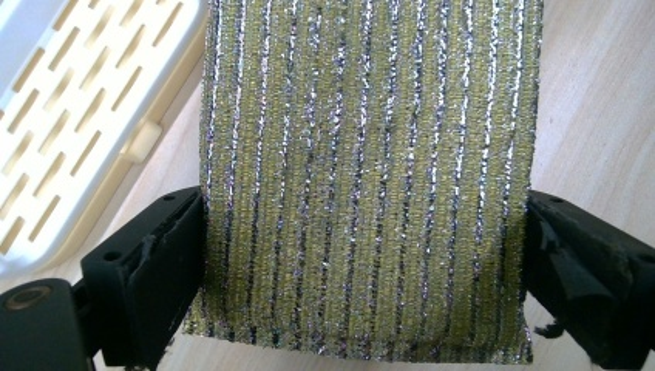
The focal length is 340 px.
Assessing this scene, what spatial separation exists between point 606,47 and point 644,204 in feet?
0.220

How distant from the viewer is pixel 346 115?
78 millimetres

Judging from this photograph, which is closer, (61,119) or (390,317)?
(390,317)

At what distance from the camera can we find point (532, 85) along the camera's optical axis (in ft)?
0.250

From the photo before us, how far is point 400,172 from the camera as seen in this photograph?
0.255 ft

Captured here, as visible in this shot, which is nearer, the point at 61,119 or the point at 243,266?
the point at 243,266

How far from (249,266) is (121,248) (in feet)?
0.095

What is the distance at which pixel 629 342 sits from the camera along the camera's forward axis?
0.185ft

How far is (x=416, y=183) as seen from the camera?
0.077 meters

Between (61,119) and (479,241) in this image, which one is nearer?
(479,241)

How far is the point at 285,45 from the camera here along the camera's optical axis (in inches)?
3.07

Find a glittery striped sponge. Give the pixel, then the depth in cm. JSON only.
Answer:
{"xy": [363, 178], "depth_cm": 7.8}

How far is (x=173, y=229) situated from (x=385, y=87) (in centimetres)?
5.6

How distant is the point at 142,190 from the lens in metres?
0.148

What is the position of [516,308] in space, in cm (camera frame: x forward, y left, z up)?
(7.8, -4.5, -2.9)

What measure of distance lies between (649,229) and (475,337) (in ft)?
0.355

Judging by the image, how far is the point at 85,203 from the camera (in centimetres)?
13.9

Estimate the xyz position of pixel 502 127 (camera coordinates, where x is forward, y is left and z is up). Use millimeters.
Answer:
(76, -41, 13)
